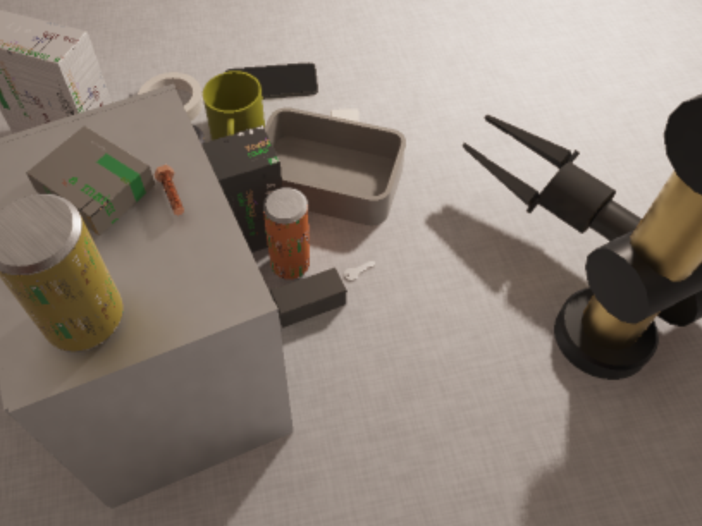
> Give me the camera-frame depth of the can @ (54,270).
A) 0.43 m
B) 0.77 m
A)
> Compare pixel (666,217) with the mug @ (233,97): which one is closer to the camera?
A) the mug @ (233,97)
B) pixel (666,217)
B)
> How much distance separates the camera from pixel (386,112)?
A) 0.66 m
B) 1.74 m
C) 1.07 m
C)
